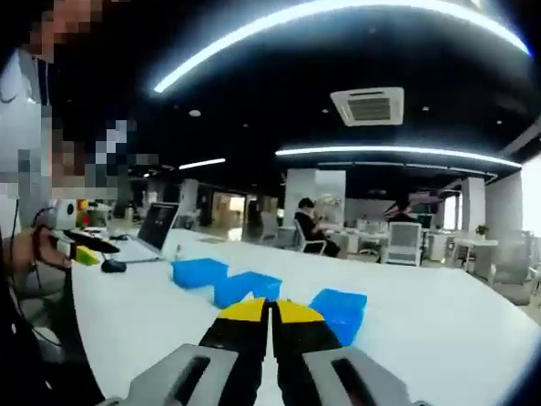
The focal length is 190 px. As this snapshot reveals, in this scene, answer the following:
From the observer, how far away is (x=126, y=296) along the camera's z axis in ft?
1.091

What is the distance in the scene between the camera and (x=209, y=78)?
2060mm

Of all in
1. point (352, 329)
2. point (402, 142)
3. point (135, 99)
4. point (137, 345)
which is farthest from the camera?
point (402, 142)

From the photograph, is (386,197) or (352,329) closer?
(352,329)

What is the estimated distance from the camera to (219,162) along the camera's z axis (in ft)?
16.469

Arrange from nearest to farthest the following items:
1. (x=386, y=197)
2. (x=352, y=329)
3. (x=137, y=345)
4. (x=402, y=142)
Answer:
(x=137, y=345) → (x=352, y=329) → (x=402, y=142) → (x=386, y=197)

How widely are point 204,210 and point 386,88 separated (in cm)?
481.7

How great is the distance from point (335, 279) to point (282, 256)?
1.374 ft

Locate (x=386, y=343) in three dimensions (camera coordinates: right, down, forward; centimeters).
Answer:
(22.8, 27.1, 24.8)

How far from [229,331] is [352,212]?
5.280m

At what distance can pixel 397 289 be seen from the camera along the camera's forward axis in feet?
1.709

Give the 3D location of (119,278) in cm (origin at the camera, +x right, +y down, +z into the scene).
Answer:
(-45.5, 22.2, 41.6)

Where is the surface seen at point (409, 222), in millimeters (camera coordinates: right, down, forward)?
(1735, 229, 1950)

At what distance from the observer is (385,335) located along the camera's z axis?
0.913ft

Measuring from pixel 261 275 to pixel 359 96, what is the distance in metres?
2.294

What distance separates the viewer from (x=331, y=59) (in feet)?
5.049

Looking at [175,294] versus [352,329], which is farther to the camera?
[175,294]

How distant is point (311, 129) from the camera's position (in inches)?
127.74

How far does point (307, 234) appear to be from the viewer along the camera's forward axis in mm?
2652

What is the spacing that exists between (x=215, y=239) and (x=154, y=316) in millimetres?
1108

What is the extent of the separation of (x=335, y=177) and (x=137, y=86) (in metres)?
4.314

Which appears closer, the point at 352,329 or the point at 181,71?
the point at 352,329

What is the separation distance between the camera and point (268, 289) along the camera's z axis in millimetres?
446
